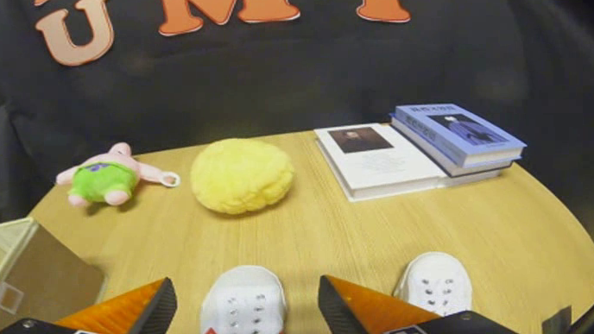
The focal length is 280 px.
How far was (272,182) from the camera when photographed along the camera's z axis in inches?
15.74

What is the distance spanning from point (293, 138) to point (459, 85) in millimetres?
587

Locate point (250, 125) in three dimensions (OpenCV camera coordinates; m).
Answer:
(-0.126, -0.134, 0.779)

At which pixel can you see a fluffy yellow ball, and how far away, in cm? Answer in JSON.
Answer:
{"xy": [243, 175], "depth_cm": 38.3}

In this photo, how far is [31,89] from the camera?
1.903 ft

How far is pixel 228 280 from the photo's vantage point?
26.4cm

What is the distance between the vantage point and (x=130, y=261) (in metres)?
0.334

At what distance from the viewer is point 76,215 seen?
439 millimetres

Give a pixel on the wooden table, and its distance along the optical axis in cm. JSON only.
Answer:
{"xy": [307, 235], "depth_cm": 38.9}

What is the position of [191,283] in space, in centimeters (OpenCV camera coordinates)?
(-12.6, 16.6, 30.4)

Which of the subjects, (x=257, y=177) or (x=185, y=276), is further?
(x=257, y=177)

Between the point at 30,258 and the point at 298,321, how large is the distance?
29.3cm

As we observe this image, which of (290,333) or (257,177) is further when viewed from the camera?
(257,177)

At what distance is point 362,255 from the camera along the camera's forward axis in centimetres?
34.6

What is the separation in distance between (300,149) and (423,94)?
45.1 centimetres

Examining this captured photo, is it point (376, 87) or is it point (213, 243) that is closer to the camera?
point (213, 243)

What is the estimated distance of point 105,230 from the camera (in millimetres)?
397

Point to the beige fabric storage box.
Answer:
(0, 280)

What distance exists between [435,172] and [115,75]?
0.827 meters

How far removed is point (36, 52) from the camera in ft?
1.703
